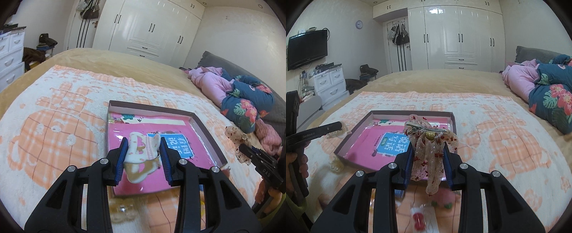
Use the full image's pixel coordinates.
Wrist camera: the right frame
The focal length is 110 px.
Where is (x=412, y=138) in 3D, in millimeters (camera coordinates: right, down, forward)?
(-17, 23, 121)

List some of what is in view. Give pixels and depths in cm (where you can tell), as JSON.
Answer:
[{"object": "blue label", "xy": [393, 143], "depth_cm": 28.5}, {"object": "box", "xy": [411, 112]}]

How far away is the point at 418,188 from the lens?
0.592ft

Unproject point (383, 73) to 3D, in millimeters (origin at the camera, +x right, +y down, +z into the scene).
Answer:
(-1341, -1340, 2922)

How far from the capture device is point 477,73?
1208 millimetres

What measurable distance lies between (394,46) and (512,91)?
3279 mm

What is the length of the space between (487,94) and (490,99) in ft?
0.315

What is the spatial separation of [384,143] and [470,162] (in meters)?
0.229

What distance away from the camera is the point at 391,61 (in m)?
2.963

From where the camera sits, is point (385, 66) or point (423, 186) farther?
point (385, 66)

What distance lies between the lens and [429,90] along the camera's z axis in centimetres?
64.9

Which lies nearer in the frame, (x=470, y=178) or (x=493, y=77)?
(x=470, y=178)

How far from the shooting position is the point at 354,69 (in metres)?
1.768

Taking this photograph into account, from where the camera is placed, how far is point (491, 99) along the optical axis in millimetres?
516

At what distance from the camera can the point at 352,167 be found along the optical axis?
8.03 inches

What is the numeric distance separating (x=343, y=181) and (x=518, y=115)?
64.4cm

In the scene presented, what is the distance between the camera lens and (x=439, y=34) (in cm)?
198.4

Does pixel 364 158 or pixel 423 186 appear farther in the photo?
pixel 364 158
